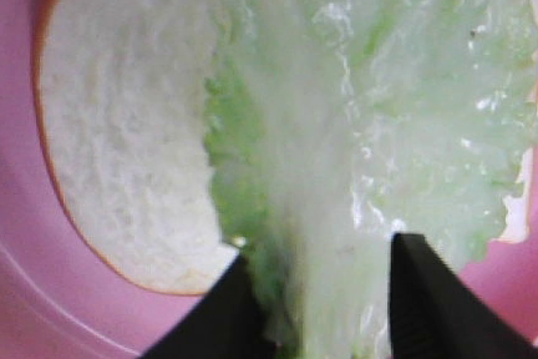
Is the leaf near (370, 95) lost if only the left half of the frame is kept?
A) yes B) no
A)

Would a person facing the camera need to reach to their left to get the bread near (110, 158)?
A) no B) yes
A)

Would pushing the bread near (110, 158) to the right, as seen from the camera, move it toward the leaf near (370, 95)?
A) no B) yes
B)

